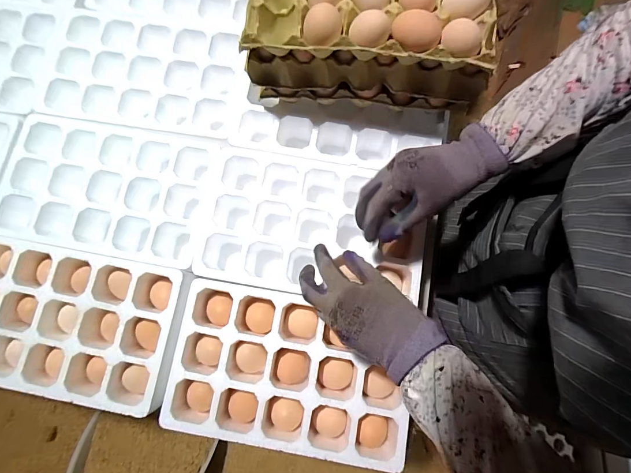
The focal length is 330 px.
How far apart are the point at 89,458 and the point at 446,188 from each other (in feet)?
4.13

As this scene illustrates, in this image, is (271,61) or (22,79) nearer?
(271,61)

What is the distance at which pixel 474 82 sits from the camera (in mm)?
400

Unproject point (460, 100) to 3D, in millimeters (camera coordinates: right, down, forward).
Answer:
(182, -171, 417)

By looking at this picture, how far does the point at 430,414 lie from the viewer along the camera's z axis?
27.5cm

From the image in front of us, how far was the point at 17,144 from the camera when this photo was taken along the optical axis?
47.5 centimetres

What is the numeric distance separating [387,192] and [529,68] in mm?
1397

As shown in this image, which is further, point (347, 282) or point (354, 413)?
point (354, 413)

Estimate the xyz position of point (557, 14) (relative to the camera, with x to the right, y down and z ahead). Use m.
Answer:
(0.899, -0.825, 1.243)

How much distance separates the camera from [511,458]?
0.25m

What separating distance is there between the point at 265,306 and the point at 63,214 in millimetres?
325

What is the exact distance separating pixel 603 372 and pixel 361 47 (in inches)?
13.41

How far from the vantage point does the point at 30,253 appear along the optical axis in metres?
0.45

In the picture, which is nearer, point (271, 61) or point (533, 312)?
point (533, 312)

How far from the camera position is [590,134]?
1.017ft

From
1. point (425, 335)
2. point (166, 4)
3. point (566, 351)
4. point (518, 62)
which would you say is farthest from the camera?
point (518, 62)

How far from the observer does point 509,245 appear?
352 mm

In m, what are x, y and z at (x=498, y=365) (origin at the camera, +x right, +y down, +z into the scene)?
(0.219, 0.155, 0.397)

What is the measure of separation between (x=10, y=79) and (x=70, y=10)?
141 millimetres

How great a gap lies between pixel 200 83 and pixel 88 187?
21.8 cm

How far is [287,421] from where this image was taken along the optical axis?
0.41 metres

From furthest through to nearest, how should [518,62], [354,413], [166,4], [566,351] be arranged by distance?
[518,62], [166,4], [354,413], [566,351]

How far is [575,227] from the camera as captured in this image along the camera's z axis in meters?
0.21
